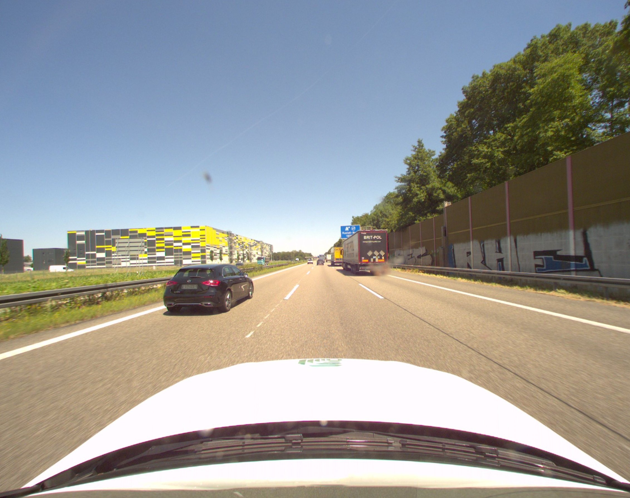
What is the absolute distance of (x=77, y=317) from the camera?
286 inches

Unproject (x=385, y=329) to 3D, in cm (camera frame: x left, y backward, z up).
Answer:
(-150, -573, -171)

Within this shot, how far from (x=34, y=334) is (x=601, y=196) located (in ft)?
61.6

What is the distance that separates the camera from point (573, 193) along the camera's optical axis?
12.1m

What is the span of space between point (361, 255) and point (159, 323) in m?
17.5

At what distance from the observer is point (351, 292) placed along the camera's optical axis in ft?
40.8

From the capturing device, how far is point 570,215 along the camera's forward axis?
12.3m

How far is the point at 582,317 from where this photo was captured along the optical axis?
641cm

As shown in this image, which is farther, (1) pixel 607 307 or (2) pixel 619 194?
(2) pixel 619 194

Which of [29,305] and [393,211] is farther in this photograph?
[393,211]

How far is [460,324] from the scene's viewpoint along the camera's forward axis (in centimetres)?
598

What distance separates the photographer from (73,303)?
8619 mm

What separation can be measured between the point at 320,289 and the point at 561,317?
9183 mm

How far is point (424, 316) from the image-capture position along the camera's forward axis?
271 inches

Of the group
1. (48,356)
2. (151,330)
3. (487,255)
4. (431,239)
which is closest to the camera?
(48,356)

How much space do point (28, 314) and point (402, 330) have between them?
10040 millimetres

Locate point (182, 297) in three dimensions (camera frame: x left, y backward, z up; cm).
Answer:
(272, -552, -99)

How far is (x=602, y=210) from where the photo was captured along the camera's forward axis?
35.7 ft

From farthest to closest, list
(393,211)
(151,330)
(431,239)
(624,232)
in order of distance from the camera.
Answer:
(393,211)
(431,239)
(624,232)
(151,330)

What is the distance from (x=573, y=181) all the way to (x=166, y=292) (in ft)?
54.1

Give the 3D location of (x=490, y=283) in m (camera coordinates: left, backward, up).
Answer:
(-9.80, -14.92, -1.91)

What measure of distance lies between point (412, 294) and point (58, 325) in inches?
450

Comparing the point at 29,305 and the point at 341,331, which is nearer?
the point at 341,331
